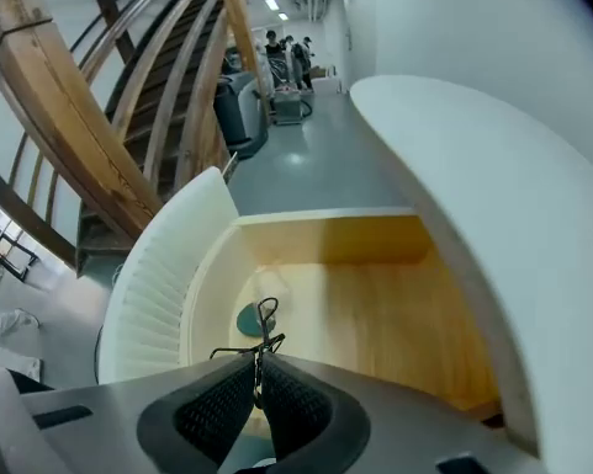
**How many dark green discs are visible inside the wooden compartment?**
There is one dark green disc.

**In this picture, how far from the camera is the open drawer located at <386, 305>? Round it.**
The open drawer located at <386, 305> is at a depth of 25cm.

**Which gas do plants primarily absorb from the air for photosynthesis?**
Carbon dioxide

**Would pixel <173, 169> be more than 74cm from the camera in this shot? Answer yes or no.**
Yes

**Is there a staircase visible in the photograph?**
Yes, there is.

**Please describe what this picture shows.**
A wrist or gripper camera looks down past dark gripper fingers at a wooden compartment with pale curved sides, with a wooden staircase and a corridor with people in the background.

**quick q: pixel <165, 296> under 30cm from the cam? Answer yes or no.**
Yes

